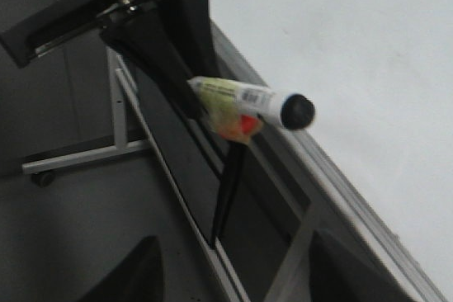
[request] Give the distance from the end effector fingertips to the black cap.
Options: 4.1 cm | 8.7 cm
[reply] 8.7 cm
